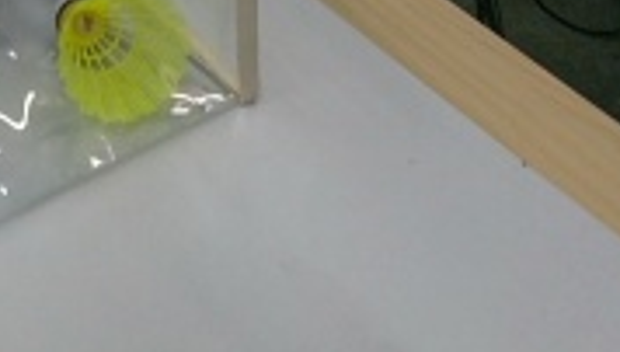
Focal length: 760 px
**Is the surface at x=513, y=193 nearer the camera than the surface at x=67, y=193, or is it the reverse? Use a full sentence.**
In this photo, of the surface at x=513, y=193 and the surface at x=67, y=193, the one closer to the camera is the surface at x=67, y=193.

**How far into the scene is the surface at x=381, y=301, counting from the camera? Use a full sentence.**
Seen from the camera, the surface at x=381, y=301 lies at a depth of 0.329 m.

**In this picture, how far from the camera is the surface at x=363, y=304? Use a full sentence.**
In camera coordinates, the surface at x=363, y=304 has a depth of 0.325 m.

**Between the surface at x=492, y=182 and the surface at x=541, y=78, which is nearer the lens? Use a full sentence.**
Of the surface at x=541, y=78 and the surface at x=492, y=182, the one in front from the camera's view is the surface at x=492, y=182.

